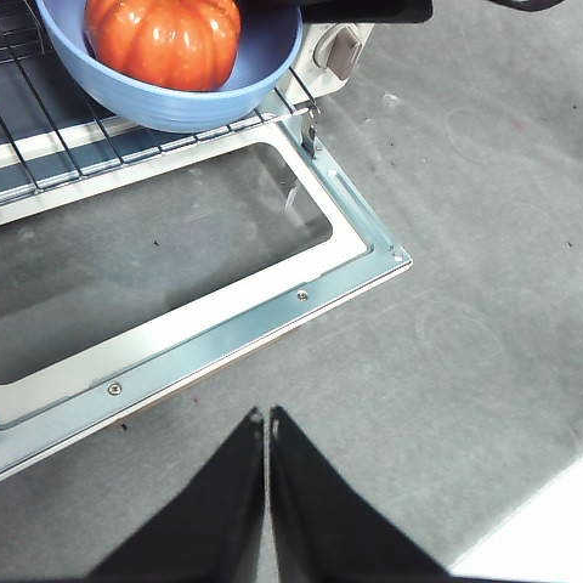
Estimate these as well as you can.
the orange pumpkin located at column 164, row 40 left-right relation to gripper: left
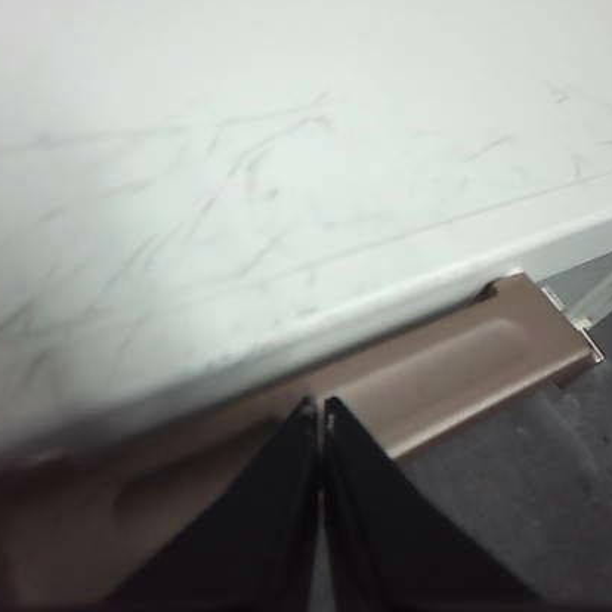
the steamer located at column 209, row 154 left-right relation to gripper: left
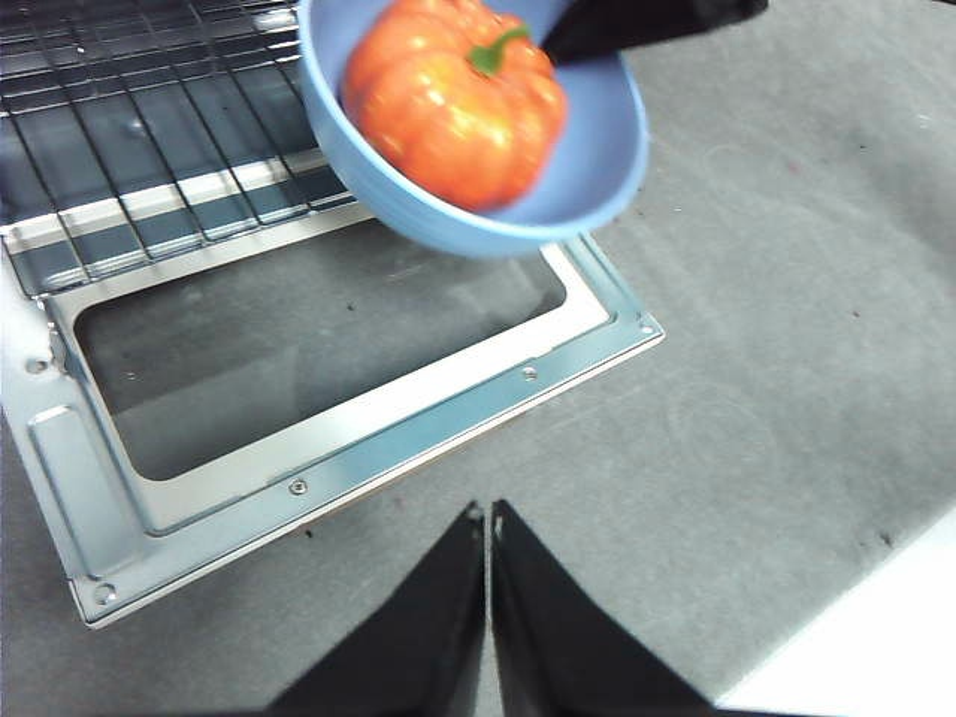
the blue bowl located at column 583, row 178 left-right relation to gripper: right
